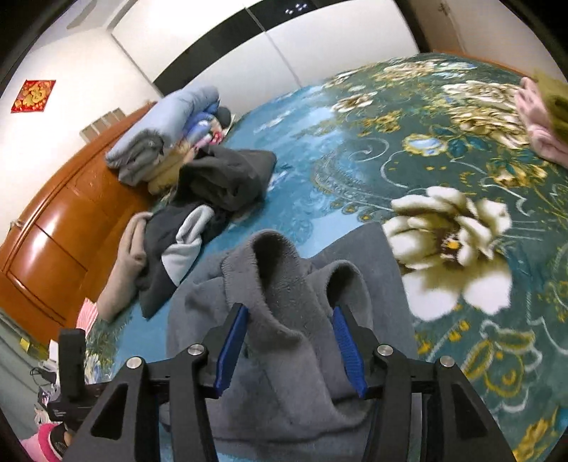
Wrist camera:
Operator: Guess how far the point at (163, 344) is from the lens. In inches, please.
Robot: 11.5 inches
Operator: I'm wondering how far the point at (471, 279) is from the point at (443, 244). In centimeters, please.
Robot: 4.6 centimeters
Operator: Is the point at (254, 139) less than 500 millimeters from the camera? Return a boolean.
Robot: false
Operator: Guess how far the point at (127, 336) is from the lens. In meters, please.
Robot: 0.384 meters
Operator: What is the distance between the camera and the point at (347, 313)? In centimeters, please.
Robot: 10.1 centimeters
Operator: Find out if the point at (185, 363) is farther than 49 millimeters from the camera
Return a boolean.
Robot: true
